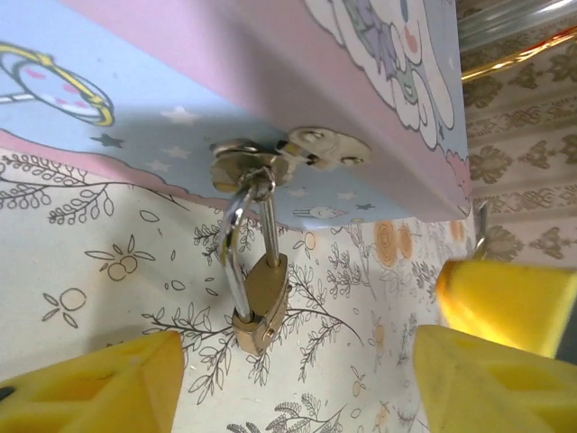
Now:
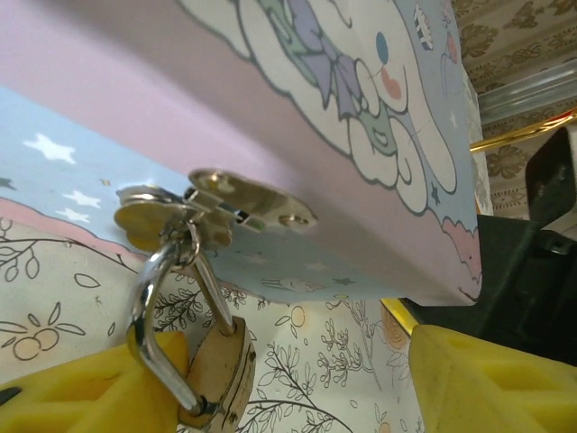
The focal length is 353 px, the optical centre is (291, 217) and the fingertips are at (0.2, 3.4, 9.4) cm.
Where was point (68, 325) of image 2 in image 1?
[142, 252]
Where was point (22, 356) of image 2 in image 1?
[114, 277]
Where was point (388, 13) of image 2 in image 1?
out of view
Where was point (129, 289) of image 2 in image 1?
[181, 221]
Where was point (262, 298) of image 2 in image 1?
[283, 226]
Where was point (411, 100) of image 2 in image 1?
[423, 51]
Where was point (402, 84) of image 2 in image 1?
[417, 37]
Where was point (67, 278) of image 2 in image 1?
[134, 214]
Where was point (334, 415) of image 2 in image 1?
[341, 320]
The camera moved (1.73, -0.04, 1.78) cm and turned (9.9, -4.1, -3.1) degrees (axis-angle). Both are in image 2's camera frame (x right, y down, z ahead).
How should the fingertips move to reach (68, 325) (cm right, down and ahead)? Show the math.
In image 1: (142, 252)
Lens distortion: small
Corrected for the turn = (142, 252) rotated by (-9.9, 4.1, 3.1) degrees = (164, 306)
Parallax in x = 164 - 68 = 96 px
Pixels from centre = 164 - 291 = -127 px
Depth = (focal length * move right - pixels from centre * move ahead) / parallax = (353 * 1.73 - (-127) * 1.78) / 96 = (610.69 - (-226.06)) / 96 = 836.75 / 96 = 8.7 cm
Right of the camera = (x - centre x) * depth / focal length = (68 - 291) * 8.7 / 353 = -5.5 cm
Down from the camera = (y - centre y) * depth / focal length = (325 - 217) * 8.7 / 353 = 2.7 cm
From the fingertips = (right, down, depth) - fingertips = (-5.5, 2.7, 8.7) - (0.2, 3.4, 9.4) = (-5.7, -0.7, -0.7) cm
Between the fingers? no
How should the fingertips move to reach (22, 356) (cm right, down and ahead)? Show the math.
In image 1: (114, 277)
Lens distortion: small
Corrected for the turn = (114, 277) rotated by (-9.9, 4.1, 3.1) degrees = (133, 330)
Parallax in x = 133 - 22 = 111 px
Pixels from centre = 133 - 291 = -158 px
Depth = (focal length * move right - pixels from centre * move ahead) / parallax = (353 * 1.73 - (-158) * 1.78) / 111 = (610.69 - (-281.24)) / 111 = 891.93 / 111 = 8.0 cm
Right of the camera = (x - centre x) * depth / focal length = (22 - 291) * 8.0 / 353 = -6.1 cm
Down from the camera = (y - centre y) * depth / focal length = (356 - 217) * 8.0 / 353 = 3.2 cm
From the fingertips = (right, down, depth) - fingertips = (-6.1, 3.2, 8.0) - (0.2, 3.4, 9.4) = (-6.3, -0.2, -1.4) cm
Between the fingers? no
